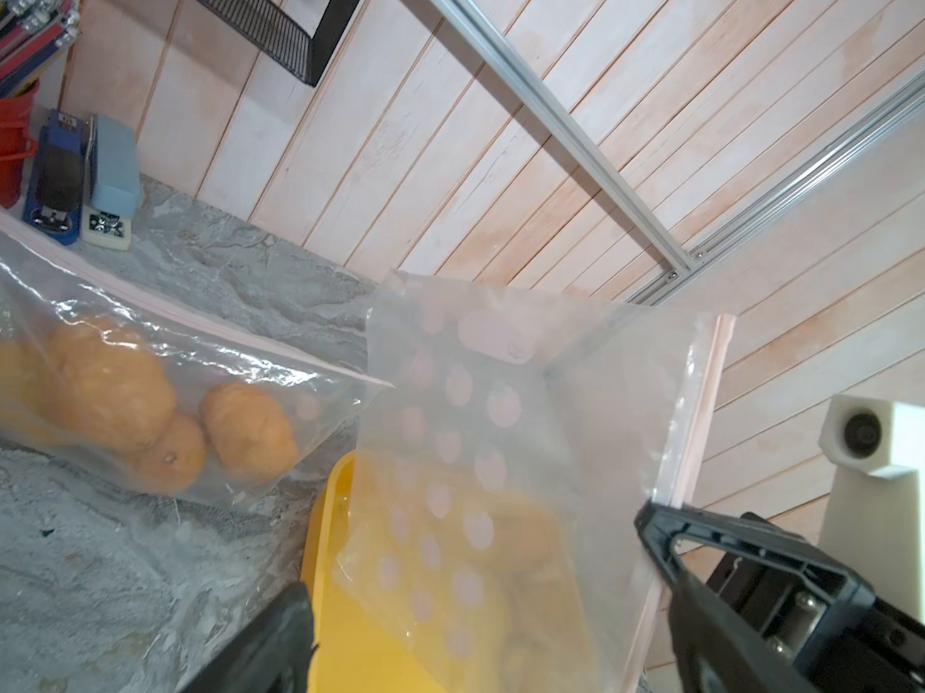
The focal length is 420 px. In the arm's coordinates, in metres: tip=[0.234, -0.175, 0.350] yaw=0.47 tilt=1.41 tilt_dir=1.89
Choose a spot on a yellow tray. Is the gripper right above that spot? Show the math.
Yellow tray: at (370, 681)
Where the gripper would land: below the image
Offset right in the image ≈ 0.153 m
Offset up in the image ≈ 0.074 m
Image right, in the arm's axes = (cos(yaw), sin(yaw)) = (cos(0.47), sin(0.47)) = (0.892, 0.453)
Image up, in the arm's axes = (-sin(yaw), cos(yaw)) = (-0.453, 0.892)
Move = offset right * image right + offset up * image up = 0.153 * (0.892, 0.453) + 0.074 * (-0.453, 0.892) = (0.103, 0.135) m
Goal = tip + move = (0.234, -0.175) + (0.103, 0.135) = (0.337, -0.040) m
Length of the move = sqrt(0.103^2 + 0.135^2) = 0.170 m
Lined up (within 0.02 m)? 0.170 >= 0.02, so no
